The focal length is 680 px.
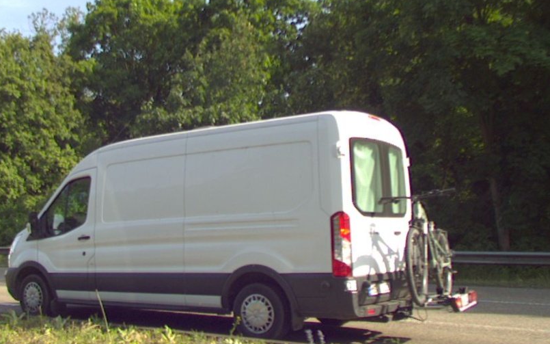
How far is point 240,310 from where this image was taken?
23.9 ft

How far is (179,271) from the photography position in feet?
25.6

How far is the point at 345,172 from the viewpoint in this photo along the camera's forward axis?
22.9ft

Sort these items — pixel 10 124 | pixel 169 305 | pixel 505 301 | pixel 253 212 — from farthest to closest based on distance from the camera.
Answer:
pixel 10 124 → pixel 505 301 → pixel 169 305 → pixel 253 212

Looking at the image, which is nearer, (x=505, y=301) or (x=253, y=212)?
(x=253, y=212)

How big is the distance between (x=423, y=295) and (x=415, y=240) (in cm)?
74

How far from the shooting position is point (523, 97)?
2185 centimetres

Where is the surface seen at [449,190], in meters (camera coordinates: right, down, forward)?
(1.70, 0.19, 7.10)

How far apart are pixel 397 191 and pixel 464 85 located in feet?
42.6

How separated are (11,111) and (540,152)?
97.7 ft

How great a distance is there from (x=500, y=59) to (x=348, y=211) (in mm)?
12342

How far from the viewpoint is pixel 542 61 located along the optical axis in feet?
57.5

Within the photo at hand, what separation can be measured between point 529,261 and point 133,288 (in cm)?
1129

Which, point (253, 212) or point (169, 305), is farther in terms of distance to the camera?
point (169, 305)

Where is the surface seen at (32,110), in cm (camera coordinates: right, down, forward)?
(-1442, -361, 3920)

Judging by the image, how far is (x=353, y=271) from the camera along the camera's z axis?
22.5ft

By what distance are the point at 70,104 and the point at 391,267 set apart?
36.5m

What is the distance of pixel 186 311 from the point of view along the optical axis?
7771 mm

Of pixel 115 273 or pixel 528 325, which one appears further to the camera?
pixel 528 325

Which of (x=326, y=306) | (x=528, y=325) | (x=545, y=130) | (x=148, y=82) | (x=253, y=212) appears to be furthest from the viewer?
(x=148, y=82)

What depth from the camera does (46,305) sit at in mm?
8948

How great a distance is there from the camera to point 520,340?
7721 millimetres

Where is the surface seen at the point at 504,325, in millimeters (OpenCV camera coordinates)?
(2825, 1875, 8944)
